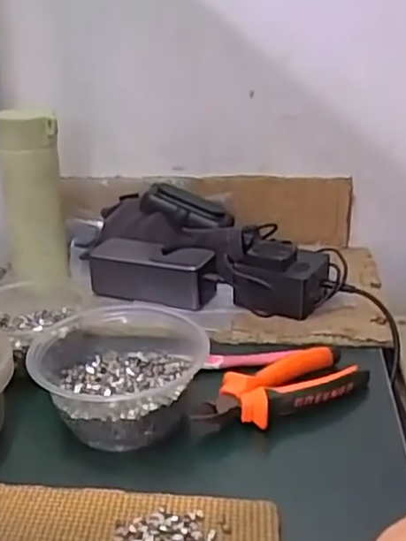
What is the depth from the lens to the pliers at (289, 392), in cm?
52.0
